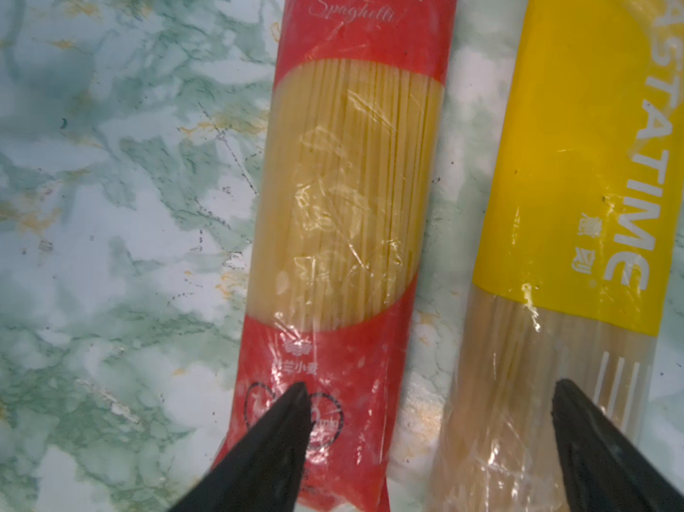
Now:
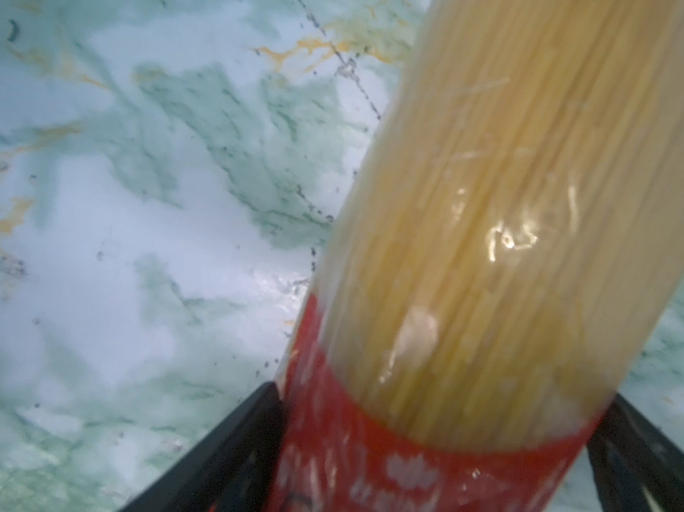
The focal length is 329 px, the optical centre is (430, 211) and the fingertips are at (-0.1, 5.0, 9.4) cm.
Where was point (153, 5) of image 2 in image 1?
[130, 108]
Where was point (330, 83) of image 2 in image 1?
[213, 143]
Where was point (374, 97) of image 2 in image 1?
[233, 149]
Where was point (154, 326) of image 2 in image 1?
[116, 277]
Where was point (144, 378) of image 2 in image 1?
[107, 309]
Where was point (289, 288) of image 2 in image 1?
[188, 252]
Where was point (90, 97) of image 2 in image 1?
[96, 155]
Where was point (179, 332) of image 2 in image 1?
[129, 280]
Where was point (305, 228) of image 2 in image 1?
[197, 219]
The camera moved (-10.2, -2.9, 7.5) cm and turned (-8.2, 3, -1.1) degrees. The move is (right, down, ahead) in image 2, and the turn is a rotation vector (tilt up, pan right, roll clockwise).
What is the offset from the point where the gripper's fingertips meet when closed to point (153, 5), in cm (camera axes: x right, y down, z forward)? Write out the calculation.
In image 1: (130, 108)
Lens distortion: small
Corrected for the turn = (130, 108) rotated by (8.2, -3, 1.1) degrees = (79, 39)
Disparity in x = 79 − 153 = -74 px
Pixels from centre = 79 − 430 = -351 px
Depth = (focal length × move right − pixels from centre × move ahead) / disparity = (329 × (-10.2) − (-351) × 7.5) / (-74) = (-3355.8 − (-2632.5)) / (-74) = -723.3 / (-74) = 9.8 cm
Right of the camera ≈ -8.3 cm
Down from the camera ≈ -5.8 cm
From the fingertips = (right, down, depth) − fingertips = (-8.3, -5.8, 9.8) − (-0.1, 5.0, 9.4) = (-8.2, -10.8, 0.4) cm
Between the fingers? no
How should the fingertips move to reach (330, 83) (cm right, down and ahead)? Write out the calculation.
In image 1: (213, 143)
Lens distortion: small
Corrected for the turn = (213, 143) rotated by (8.2, -3, 1.1) degrees = (179, 84)
Disparity in x = 179 − 330 = -151 px
Pixels from centre = 179 − 430 = -251 px
Depth = (focal length × move right − pixels from centre × move ahead) / disparity = (329 × (-10.2) − (-251) × 7.5) / (-151) = (-3355.8 − (-1882.5)) / (-151) = -1473.3 / (-151) = 9.8 cm
Right of the camera ≈ -3.0 cm
Down from the camera ≈ -3.6 cm
From the fingertips = (right, down, depth) − fingertips = (-3.0, -3.6, 9.8) − (-0.1, 5.0, 9.4) = (-2.9, -8.6, 0.4) cm
Between the fingers? no
